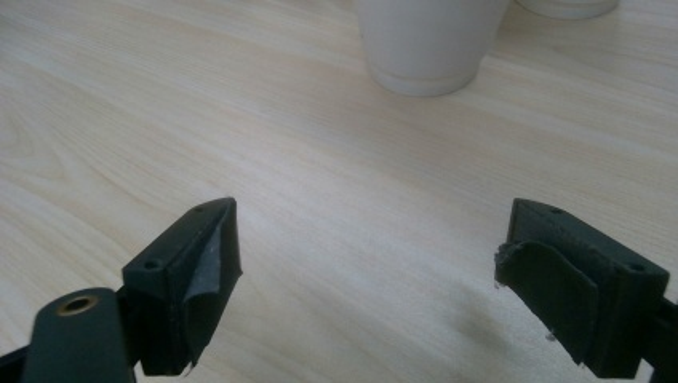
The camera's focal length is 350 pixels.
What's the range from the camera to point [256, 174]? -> ~0.168 m.
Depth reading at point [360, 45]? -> ~0.214 m.
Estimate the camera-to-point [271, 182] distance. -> ~0.164 m.
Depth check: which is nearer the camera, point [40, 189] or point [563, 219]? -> Point [563, 219].
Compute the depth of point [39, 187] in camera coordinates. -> ~0.179 m.
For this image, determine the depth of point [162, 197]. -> ~0.167 m.
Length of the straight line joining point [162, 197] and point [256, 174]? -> ~0.047 m.
